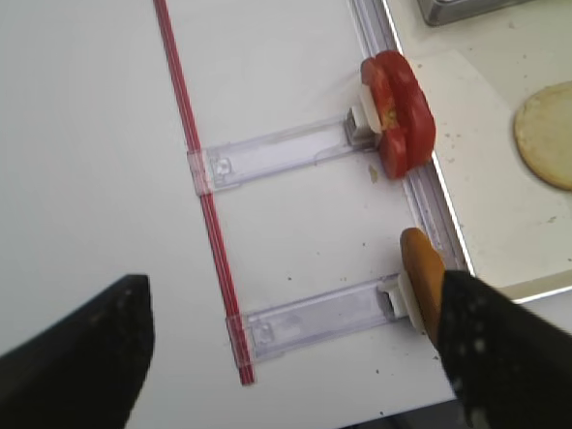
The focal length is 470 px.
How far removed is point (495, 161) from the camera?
0.38m

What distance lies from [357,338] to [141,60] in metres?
0.29

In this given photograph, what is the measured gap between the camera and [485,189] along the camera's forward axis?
379mm

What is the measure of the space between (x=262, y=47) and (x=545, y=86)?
0.776ft

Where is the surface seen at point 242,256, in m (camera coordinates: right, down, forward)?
(-0.035, 0.034, 0.387)

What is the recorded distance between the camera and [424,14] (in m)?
0.39

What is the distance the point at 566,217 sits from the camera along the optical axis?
372 mm

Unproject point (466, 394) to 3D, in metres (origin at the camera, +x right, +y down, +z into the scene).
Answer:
(0.040, 0.040, 0.107)

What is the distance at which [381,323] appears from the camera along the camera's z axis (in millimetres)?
373

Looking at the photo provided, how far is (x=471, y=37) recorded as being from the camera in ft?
1.29

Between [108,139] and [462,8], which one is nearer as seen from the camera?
[462,8]

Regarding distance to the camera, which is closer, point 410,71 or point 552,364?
point 552,364

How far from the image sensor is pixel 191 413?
0.38 m

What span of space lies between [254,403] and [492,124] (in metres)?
0.29

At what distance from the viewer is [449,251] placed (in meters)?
0.37

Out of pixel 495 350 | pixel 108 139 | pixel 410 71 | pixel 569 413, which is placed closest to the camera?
pixel 569 413

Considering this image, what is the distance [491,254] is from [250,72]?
0.25 meters

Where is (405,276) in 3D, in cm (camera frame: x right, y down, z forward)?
(8.2, 4.3, 32.9)

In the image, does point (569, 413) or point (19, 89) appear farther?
point (19, 89)

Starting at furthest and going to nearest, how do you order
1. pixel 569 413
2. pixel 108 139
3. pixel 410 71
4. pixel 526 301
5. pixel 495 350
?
pixel 108 139
pixel 526 301
pixel 410 71
pixel 495 350
pixel 569 413

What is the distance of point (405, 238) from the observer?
31.8 centimetres

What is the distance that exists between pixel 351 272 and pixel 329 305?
31 mm

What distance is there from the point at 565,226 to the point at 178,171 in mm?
313
